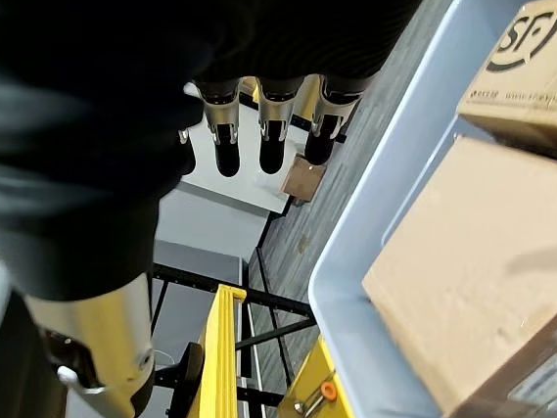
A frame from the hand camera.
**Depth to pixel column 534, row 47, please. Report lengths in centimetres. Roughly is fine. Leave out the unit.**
34

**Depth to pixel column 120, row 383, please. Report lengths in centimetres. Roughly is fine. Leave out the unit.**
7

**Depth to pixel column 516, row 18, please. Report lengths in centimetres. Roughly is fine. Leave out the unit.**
37

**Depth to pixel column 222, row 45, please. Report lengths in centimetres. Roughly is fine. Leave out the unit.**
6

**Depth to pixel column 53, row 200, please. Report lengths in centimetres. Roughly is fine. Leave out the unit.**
5

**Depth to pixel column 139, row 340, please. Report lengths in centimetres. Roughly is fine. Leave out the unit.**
7

